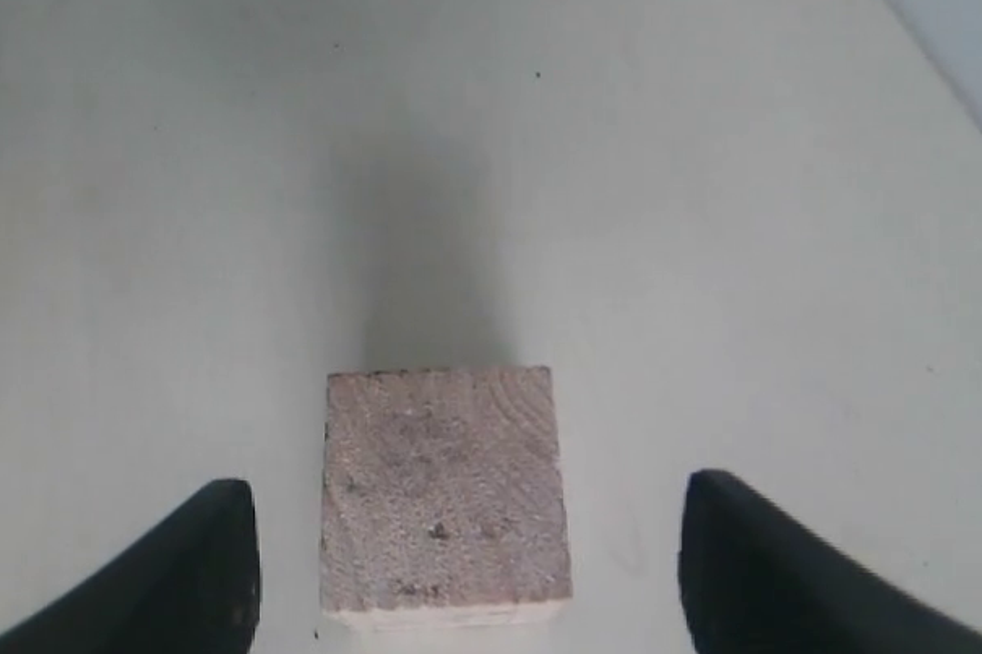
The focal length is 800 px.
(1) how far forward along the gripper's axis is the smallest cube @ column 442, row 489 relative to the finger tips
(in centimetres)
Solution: 4.5 cm ahead.
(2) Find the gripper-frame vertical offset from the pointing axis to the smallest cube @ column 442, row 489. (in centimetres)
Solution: Go 2.1 cm down.
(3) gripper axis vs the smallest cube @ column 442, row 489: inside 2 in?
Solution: Yes
